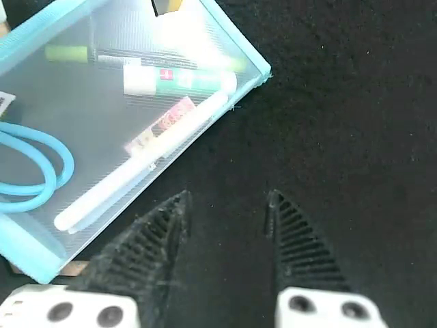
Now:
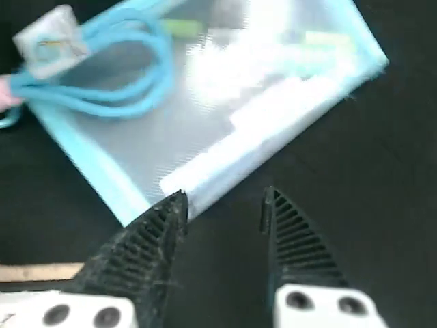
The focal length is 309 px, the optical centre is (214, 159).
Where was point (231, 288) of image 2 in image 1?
[235, 294]
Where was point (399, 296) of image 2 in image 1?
[392, 311]
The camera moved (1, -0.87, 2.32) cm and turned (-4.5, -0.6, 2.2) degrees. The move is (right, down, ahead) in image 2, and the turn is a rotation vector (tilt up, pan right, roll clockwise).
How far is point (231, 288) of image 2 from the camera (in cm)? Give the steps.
Same point in image 1: (235, 294)
Lens distortion: small
Without the rotation = (235, 294) rotated by (4.5, 0.6, -2.2) degrees = (242, 265)
Shift in y = 265 - 288 = -23 px
Pixels from centre = 265 - 159 = 106 px
Depth = (focal length * move down - pixels from centre * move ahead) / shift = (309 * (-0.87) - 106 * 2.32) / (-23) = (-268.83 - 245.92) / (-23) = -514.75 / (-23) = 22.4 cm
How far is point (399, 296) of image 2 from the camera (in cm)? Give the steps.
Same point in image 1: (392, 311)
Lens distortion: small
Without the rotation = (392, 311) rotated by (4.5, 0.6, -2.2) degrees = (395, 276)
Shift in y = 276 - 296 = -20 px
Pixels from centre = 276 - 159 = 117 px
Depth = (focal length * move down - pixels from centre * move ahead) / shift = (309 * (-0.87) - 117 * 2.32) / (-20) = (-268.83 - 271.44) / (-20) = -540.27 / (-20) = 27.0 cm
